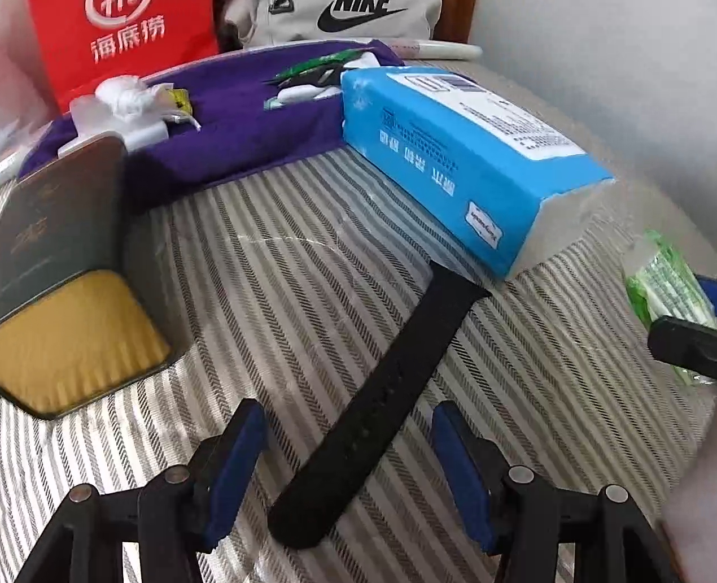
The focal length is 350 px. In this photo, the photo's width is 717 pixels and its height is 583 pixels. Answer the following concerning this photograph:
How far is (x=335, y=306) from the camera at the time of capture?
15.1 cm

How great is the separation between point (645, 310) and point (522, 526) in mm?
103

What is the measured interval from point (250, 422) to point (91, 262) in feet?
0.228

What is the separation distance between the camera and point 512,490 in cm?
6.7

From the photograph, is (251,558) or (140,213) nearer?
(251,558)

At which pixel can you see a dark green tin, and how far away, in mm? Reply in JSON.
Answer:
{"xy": [54, 277], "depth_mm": 74}

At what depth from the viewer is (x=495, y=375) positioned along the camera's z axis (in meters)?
0.136

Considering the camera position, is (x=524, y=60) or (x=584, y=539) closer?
(x=584, y=539)

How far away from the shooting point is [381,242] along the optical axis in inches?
6.96

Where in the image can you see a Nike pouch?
[336,0]

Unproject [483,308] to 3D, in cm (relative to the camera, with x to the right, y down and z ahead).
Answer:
(5.9, 0.7, 15.7)

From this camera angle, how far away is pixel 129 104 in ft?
0.568

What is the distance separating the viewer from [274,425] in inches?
4.62

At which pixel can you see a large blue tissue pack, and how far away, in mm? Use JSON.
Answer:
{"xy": [467, 164], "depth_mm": 148}

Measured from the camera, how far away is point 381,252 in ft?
0.564

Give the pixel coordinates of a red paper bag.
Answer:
(122,11)

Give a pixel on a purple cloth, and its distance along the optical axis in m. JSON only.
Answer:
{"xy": [240, 118], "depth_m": 0.189}

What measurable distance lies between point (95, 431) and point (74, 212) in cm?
8.8

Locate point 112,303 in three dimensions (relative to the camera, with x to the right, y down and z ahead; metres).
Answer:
(-0.078, 0.002, 0.091)

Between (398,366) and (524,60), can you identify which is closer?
(398,366)

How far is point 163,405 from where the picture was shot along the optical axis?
0.381 ft

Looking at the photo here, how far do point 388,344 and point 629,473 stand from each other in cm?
13.5

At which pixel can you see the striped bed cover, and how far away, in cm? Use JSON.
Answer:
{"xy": [269, 277], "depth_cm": 15.9}
